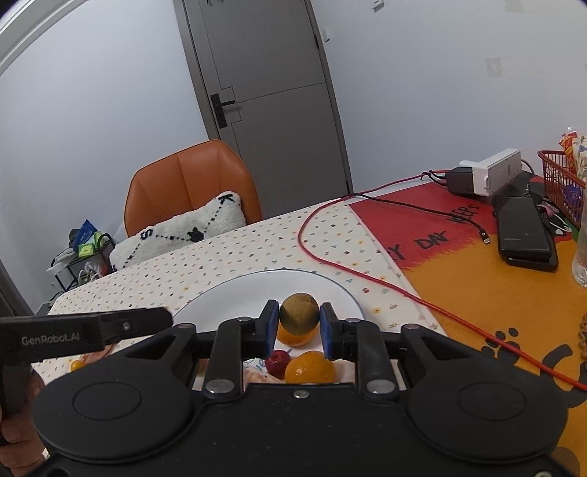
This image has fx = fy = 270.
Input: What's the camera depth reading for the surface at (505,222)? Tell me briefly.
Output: Somewhere near 11.9in.
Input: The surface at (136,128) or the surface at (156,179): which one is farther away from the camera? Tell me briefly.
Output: Farther: the surface at (136,128)
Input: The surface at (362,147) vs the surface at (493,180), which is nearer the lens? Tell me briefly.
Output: The surface at (493,180), by the look of it.
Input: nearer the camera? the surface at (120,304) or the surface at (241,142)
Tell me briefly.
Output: Going with the surface at (120,304).
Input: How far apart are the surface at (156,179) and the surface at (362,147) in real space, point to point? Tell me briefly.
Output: 46.8in or so.
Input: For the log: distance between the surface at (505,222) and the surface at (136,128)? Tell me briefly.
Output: Straight line: 78.2in.
